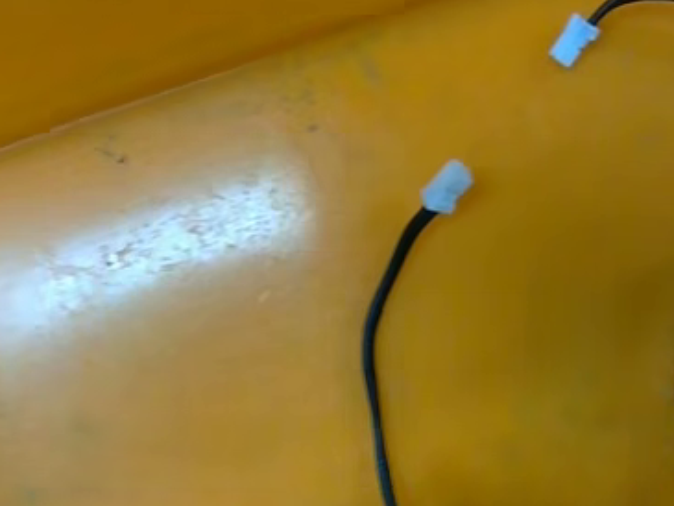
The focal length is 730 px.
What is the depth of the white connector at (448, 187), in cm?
13.3
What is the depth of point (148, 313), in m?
0.145
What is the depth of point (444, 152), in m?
0.140
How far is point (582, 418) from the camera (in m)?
0.144
